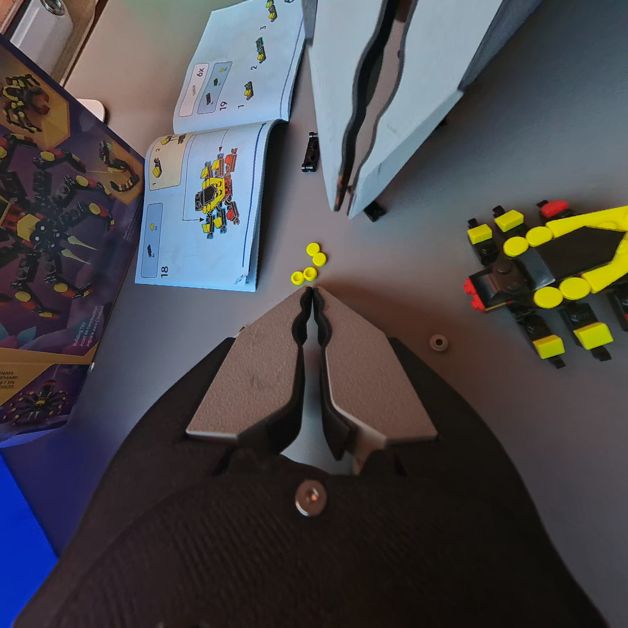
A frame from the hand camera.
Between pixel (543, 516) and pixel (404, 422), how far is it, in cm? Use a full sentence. The straight-line distance between pixel (404, 422) and pixel (543, 516) is 9.6 centimetres.
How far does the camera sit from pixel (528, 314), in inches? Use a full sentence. The estimated depth of pixel (528, 314) from the camera is 4.4 inches.
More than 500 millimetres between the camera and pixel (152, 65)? No
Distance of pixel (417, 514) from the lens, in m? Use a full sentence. Relative to the camera, pixel (417, 514) sits at a depth of 0.048 metres.
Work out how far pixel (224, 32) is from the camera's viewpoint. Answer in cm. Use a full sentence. The distance from the camera to pixel (224, 32) is 23.0 centimetres.
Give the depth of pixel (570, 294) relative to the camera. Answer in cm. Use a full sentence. Pixel (570, 294) appears at a camera distance of 9.7 centimetres.
